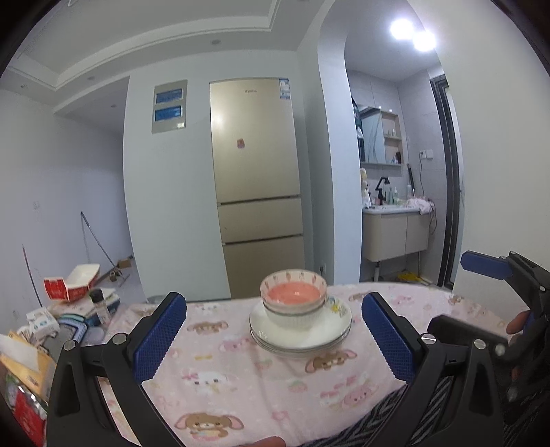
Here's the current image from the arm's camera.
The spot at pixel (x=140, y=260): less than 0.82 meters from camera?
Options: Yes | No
No
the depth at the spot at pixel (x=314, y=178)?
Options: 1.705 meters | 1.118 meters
1.705 meters
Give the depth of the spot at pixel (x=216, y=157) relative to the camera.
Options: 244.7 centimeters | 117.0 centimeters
117.0 centimeters
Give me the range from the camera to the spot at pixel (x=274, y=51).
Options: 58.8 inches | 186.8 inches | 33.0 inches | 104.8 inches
58.8 inches
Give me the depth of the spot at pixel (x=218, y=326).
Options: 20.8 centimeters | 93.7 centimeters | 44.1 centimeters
44.1 centimeters
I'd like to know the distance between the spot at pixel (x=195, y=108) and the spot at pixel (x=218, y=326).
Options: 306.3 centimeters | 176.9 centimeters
176.9 centimeters
